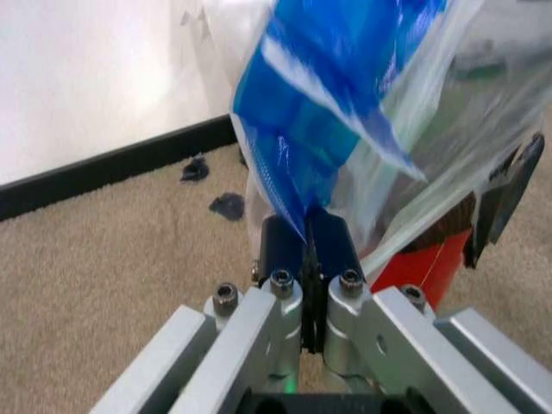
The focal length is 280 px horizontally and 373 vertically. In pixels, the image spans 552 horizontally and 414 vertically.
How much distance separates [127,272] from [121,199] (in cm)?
14.1

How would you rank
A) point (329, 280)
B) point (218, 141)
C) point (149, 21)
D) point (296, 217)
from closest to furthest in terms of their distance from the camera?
point (329, 280) < point (296, 217) < point (149, 21) < point (218, 141)

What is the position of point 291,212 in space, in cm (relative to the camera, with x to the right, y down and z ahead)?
(0.7, 0.1, 11.0)

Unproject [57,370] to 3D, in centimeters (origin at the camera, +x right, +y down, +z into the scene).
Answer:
(-26.4, 14.6, 34.0)

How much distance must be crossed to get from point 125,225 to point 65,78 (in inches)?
7.66

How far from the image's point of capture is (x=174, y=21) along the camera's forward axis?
45.1 cm

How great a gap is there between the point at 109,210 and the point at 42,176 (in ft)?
0.400

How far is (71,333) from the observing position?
0.368m

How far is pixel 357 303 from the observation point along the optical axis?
80 mm

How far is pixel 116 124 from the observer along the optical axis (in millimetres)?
496

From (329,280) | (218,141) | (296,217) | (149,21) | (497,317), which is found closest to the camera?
(329,280)

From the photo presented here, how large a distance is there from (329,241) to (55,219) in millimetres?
570

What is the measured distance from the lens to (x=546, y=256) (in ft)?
1.252

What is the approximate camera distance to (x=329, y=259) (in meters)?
0.092

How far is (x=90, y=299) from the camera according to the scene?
396mm

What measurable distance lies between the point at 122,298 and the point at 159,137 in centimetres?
24.2

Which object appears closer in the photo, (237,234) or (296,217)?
(296,217)

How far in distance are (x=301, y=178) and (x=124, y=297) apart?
374 mm

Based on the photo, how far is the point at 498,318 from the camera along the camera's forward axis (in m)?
0.336

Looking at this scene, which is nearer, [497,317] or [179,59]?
[497,317]

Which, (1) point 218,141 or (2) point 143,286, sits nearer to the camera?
(2) point 143,286

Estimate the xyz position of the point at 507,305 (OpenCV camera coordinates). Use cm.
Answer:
(29.1, 8.8, 34.5)

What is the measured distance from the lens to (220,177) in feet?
1.740
